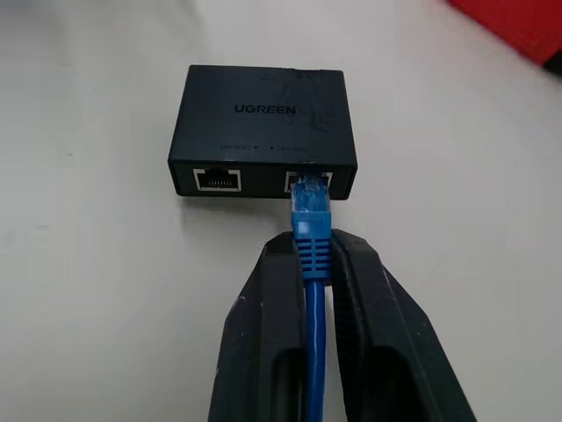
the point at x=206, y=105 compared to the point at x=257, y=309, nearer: the point at x=257, y=309
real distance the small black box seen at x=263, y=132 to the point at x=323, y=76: 35 millimetres
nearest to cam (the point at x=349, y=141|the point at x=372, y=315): the point at x=372, y=315
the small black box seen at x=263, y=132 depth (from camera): 107 millimetres
